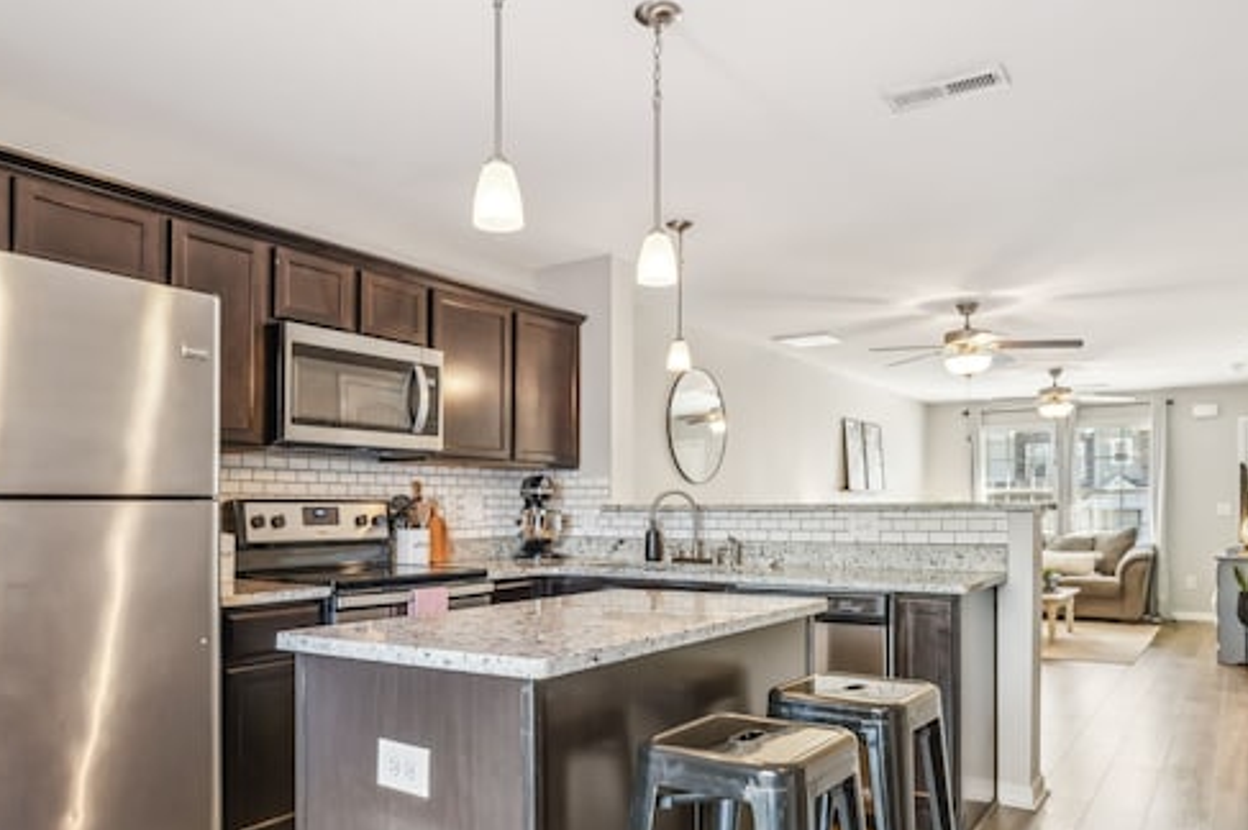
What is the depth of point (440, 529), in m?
4.414
